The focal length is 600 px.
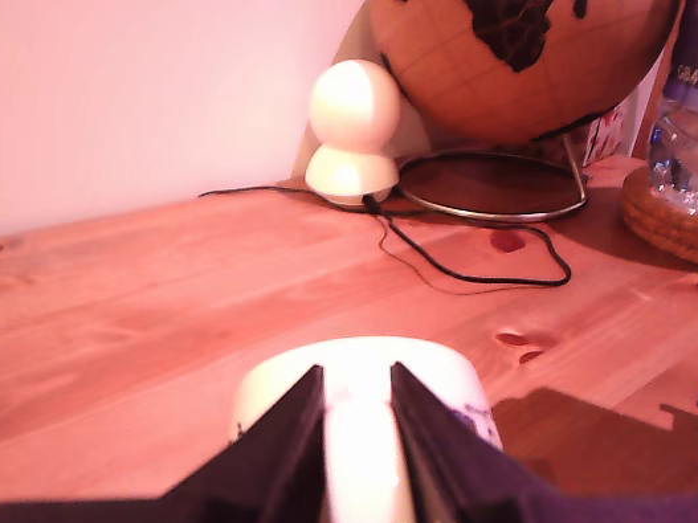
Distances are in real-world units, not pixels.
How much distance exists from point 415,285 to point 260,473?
0.308 metres

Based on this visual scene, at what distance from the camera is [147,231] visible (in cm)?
44.8

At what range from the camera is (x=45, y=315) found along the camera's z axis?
33.9 cm

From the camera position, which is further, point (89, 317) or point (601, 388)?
point (89, 317)

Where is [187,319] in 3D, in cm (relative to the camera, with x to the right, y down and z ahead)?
(-9.2, 3.3, 34.0)

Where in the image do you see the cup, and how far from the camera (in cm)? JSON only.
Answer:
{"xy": [360, 457], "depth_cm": 10.8}

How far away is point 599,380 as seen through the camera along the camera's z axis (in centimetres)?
30.8

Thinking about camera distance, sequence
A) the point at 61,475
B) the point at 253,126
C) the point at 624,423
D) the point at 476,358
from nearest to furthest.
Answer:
the point at 61,475 → the point at 624,423 → the point at 476,358 → the point at 253,126

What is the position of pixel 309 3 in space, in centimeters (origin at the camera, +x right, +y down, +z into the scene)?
(-3.3, -21.7, 50.2)

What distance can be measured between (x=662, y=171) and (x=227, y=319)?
0.340 metres

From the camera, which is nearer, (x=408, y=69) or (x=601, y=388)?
(x=601, y=388)

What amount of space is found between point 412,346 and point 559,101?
36.9cm

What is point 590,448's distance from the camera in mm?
263

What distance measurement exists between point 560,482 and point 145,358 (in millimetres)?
204

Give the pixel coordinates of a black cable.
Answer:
[486, 280]

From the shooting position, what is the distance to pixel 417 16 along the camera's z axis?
1.437 feet

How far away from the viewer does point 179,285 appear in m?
0.377

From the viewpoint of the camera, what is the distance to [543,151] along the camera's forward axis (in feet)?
2.107

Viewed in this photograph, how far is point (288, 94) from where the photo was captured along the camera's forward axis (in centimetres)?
52.8
